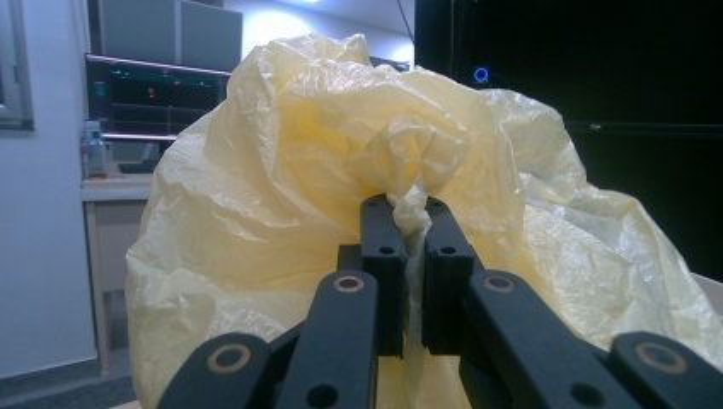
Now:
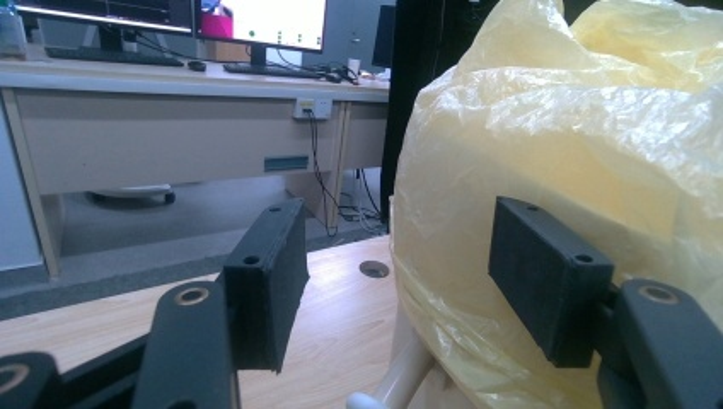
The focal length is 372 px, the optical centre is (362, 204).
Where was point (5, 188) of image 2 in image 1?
[76, 287]
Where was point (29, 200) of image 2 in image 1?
[93, 296]
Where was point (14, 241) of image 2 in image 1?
[76, 336]
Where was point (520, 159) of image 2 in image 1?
hidden
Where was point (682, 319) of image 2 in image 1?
on the gripper
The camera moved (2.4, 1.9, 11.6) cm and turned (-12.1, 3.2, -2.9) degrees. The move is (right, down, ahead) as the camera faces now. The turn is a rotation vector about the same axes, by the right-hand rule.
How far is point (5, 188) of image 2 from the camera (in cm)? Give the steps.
In image 1: (76, 287)
Lens distortion: small
Without the rotation = (76, 287) rotated by (12.1, -3.2, 2.9) degrees = (46, 194)
Shift in x = 46 - 5 = 41 px
Pixels from centre = 46 - 362 = -316 px
Depth = (focal length * move right - pixels from centre * move ahead) / shift = (372 * 2.4 - (-316) * 11.6) / 41 = (892.8 - (-3665.6)) / 41 = 4558.4 / 41 = 111.2 cm
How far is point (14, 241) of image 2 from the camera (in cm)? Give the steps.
In image 1: (76, 336)
Lens distortion: small
Without the rotation = (76, 336) rotated by (12.1, -3.2, 2.9) degrees = (52, 242)
Shift in x = 52 - 14 = 38 px
Pixels from centre = 52 - 362 = -310 px
Depth = (focal length * move right - pixels from centre * move ahead) / shift = (372 * 2.4 - (-310) * 11.6) / 38 = (892.8 - (-3596)) / 38 = 4488.8 / 38 = 118.1 cm
